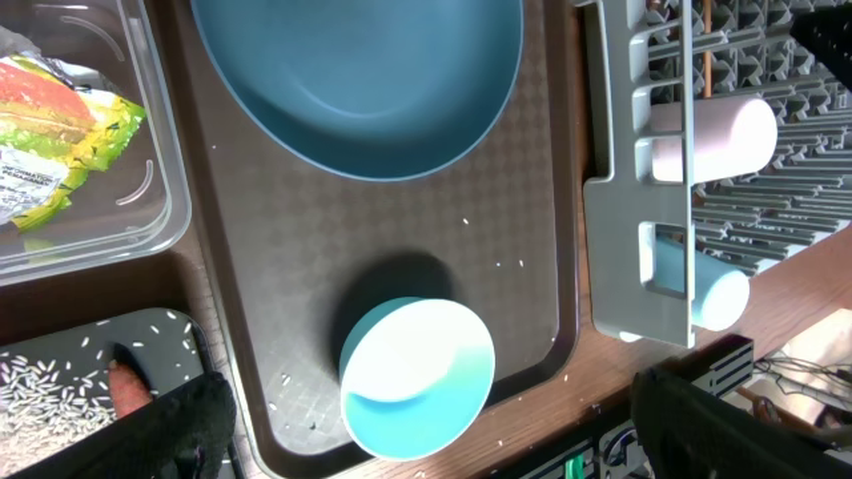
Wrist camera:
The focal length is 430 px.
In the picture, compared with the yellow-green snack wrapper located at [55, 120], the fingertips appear lower.
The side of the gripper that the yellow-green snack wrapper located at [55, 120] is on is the left.
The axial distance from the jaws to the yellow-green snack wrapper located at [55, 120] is 124 mm.
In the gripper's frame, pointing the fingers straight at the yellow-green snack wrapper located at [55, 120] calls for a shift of 167 mm to the left and 36 mm up.
